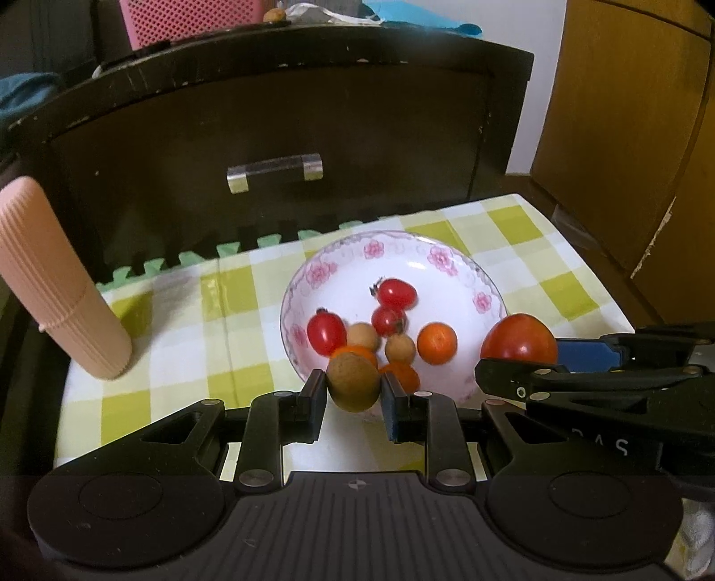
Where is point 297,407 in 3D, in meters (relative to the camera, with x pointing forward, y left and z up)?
(0.109, 0.020, -0.036)

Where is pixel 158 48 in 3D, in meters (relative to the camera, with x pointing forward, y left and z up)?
(0.293, 0.269, 0.346)

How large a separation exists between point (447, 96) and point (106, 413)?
0.44 m

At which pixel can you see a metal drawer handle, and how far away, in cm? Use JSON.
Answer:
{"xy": [275, 172], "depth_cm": 29.0}

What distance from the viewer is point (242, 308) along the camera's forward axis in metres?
0.30

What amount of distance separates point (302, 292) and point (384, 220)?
0.475 feet

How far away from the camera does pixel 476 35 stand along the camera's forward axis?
0.34m

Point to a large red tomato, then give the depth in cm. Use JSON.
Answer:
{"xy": [519, 338], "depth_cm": 15.5}

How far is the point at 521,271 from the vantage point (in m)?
0.33

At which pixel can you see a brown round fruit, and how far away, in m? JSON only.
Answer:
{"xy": [353, 382], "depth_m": 0.146}

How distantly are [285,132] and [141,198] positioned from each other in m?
0.16

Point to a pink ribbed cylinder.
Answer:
(58,286)

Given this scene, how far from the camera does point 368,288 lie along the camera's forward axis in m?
0.31

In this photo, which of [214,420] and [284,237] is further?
[284,237]

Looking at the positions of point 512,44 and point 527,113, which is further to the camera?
point 527,113

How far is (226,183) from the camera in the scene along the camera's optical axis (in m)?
0.30

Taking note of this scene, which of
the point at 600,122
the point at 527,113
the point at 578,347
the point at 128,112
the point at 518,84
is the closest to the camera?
the point at 578,347

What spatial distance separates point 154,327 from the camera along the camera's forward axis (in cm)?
28.3

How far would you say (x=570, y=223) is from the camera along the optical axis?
2.496 feet

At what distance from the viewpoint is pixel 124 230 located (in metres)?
0.30

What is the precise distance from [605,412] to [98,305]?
309 millimetres
